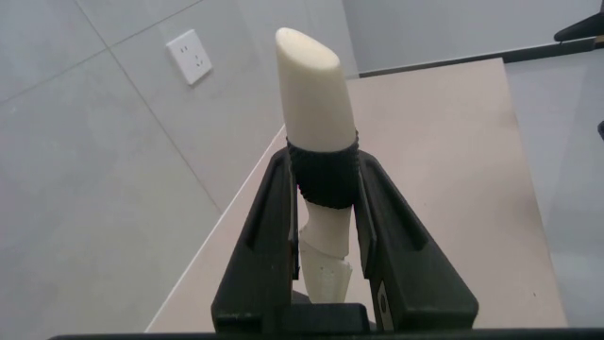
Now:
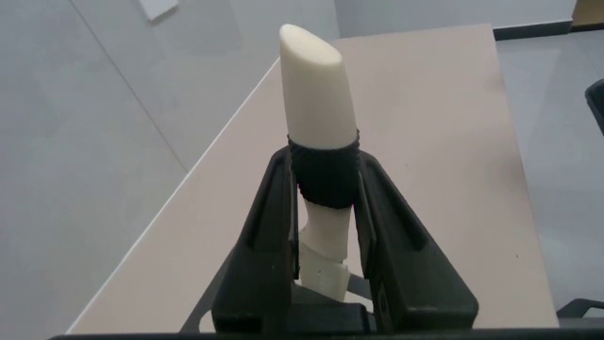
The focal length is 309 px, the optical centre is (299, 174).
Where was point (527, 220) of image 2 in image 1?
[541, 257]
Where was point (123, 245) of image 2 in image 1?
[167, 282]
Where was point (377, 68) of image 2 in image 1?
[393, 107]
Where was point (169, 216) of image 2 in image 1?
[207, 255]
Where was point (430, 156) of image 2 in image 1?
[446, 194]
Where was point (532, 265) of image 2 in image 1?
[548, 303]
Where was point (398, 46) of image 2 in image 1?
[413, 85]
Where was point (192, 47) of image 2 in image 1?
[225, 101]
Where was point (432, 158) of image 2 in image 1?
[448, 196]
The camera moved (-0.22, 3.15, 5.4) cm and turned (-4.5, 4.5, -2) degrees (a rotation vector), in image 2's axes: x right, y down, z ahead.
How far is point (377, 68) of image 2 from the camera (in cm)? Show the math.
In image 1: (393, 107)
Lens distortion: small
With the camera's turn undone = (393, 107) rotated by (4.5, -4.5, 2) degrees = (371, 86)
Disparity in y = 86 - 68 = 18 px
Pixels from centre = 86 - 174 = -88 px
Depth = (focal length × move down - pixels from centre × move ahead) / disparity = (309 × 3.15 - (-88) × 5.4) / 18 = (973.35 - (-475.2)) / 18 = 1448.55 / 18 = 80.5 cm
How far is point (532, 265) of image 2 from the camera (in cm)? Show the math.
In image 1: (548, 303)
Lens distortion: small
With the camera's turn undone = (548, 303) rotated by (4.5, -4.5, 2) degrees = (500, 277)
Disparity in x = 500 - 532 = -32 px
Pixels from centre = 500 - 299 = 201 px
Depth = (focal length × move right - pixels from centre × move ahead) / disparity = (309 × (-0.22) - 201 × 5.4) / (-32) = (-67.98 - 1085.4) / (-32) = -1153.38 / (-32) = 36.0 cm
